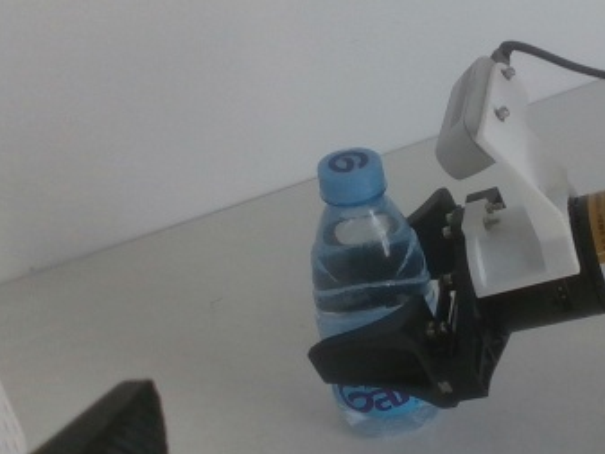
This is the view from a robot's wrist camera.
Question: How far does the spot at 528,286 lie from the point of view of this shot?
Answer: 35.7 centimeters

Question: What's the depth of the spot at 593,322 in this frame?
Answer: 48.6 centimeters

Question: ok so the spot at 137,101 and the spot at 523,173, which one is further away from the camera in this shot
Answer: the spot at 137,101

